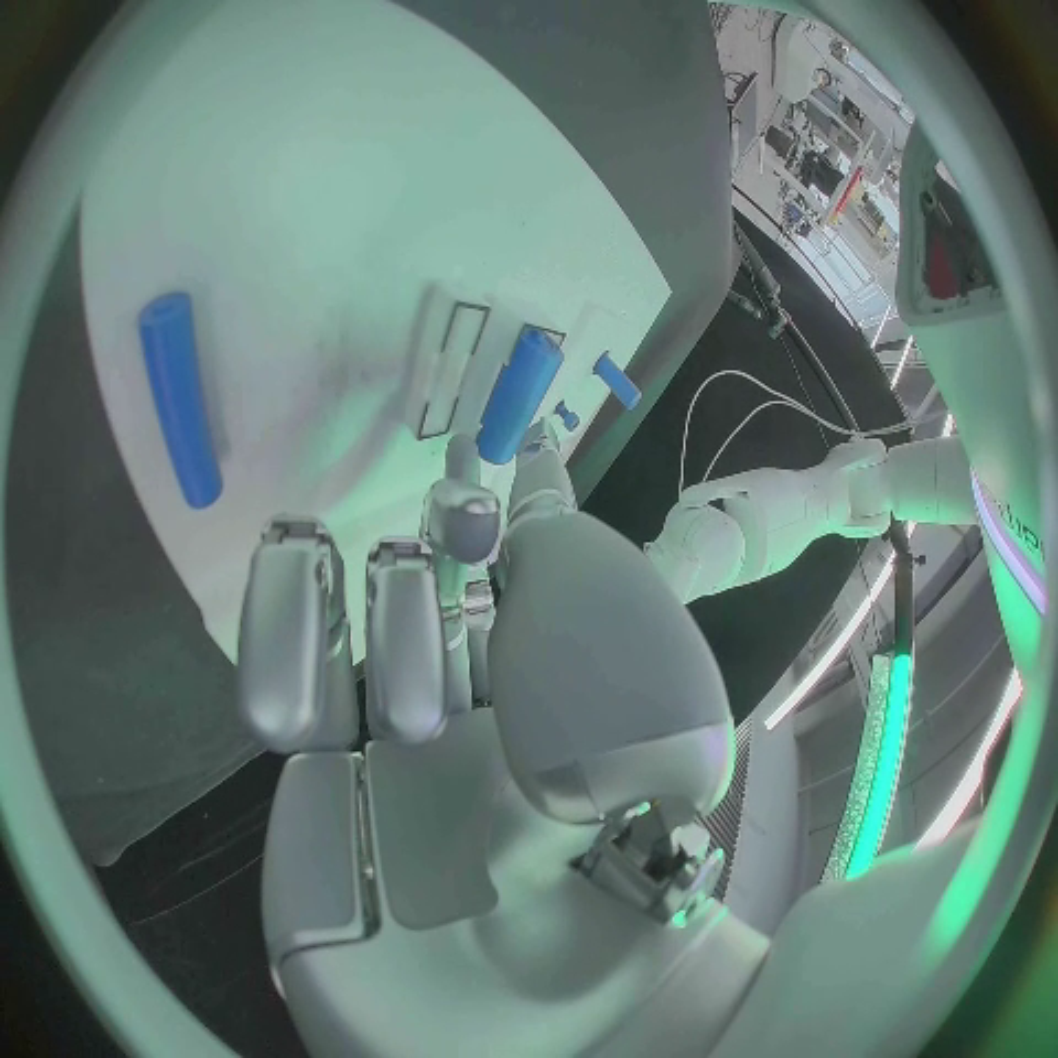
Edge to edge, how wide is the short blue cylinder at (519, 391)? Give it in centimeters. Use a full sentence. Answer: The width across the short blue cylinder at (519, 391) works out to 2.4 centimeters.
